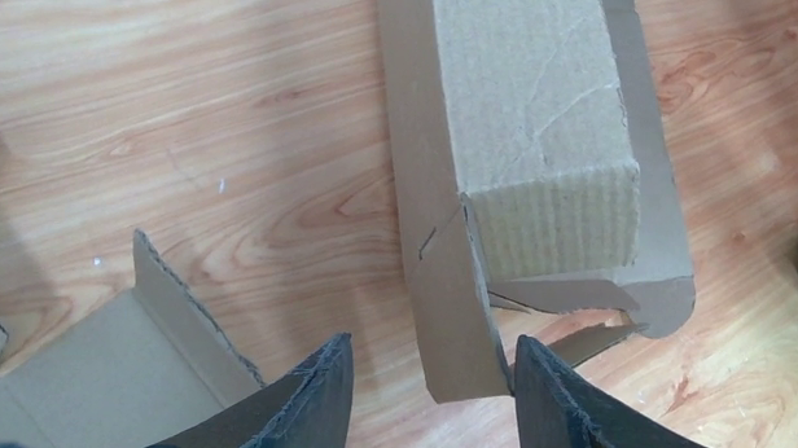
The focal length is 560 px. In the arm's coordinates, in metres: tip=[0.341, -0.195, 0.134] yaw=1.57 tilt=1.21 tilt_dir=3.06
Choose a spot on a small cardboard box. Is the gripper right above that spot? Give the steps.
Small cardboard box: pixel (539, 211)
Spot straight below the gripper: (370, 396)
Gap right in the picture ≈ 0.027 m
Gap up in the picture ≈ 0.037 m
Picture right, in the arm's axes = (cos(yaw), sin(yaw)) = (cos(1.57), sin(1.57)) = (0.001, 1.000)
Picture up, in the arm's axes = (-sin(yaw), cos(yaw)) = (-1.000, 0.001)
Move = gap right × picture right + gap up × picture up = 0.027 × (0.001, 1.000) + 0.037 × (-1.000, 0.001) = (-0.037, 0.027) m
New position = tip + move = (0.341, -0.195) + (-0.037, 0.027) = (0.304, -0.168) m
Distance to move = √((-0.037)² + 0.027²) = 0.046 m
Lined up (within 0.02 m)? 0.046 ≥ 0.02, so no
